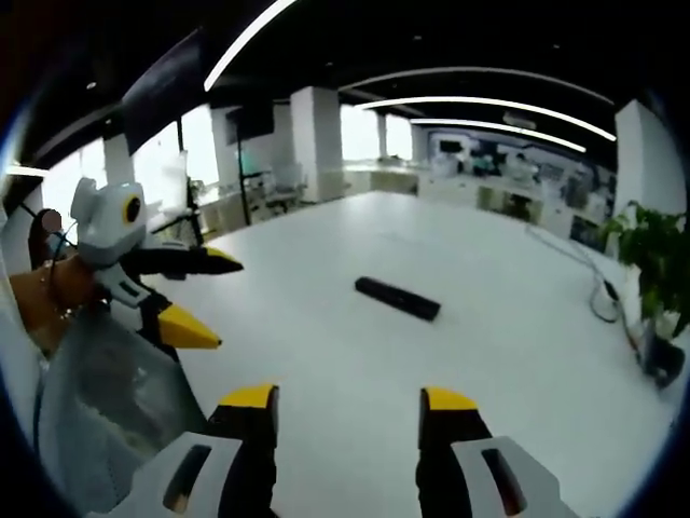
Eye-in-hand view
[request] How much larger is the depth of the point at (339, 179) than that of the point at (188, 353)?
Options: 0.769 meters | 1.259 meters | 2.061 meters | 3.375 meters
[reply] 3.375 meters
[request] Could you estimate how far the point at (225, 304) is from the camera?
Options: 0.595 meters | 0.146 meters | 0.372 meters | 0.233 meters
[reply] 0.372 meters
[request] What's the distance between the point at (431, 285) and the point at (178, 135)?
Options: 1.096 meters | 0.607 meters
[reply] 1.096 meters
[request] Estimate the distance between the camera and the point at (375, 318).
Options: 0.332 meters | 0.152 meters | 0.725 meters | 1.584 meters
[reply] 0.332 meters
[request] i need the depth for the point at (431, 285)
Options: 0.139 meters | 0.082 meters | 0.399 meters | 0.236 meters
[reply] 0.399 meters
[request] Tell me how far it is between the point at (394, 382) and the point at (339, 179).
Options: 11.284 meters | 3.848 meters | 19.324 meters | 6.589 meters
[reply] 3.848 meters
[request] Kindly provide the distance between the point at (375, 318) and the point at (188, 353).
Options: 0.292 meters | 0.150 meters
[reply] 0.292 meters
